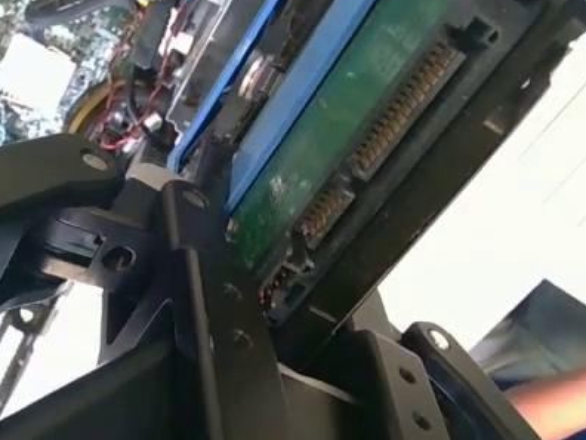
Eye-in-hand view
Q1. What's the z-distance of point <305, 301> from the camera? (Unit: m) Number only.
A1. 0.110

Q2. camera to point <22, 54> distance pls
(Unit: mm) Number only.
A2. 388

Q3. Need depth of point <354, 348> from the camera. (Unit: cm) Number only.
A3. 10.8

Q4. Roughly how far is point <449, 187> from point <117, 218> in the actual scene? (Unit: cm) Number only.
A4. 5.9

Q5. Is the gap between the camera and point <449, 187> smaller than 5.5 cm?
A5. No.

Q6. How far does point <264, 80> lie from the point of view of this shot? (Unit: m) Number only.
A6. 0.145

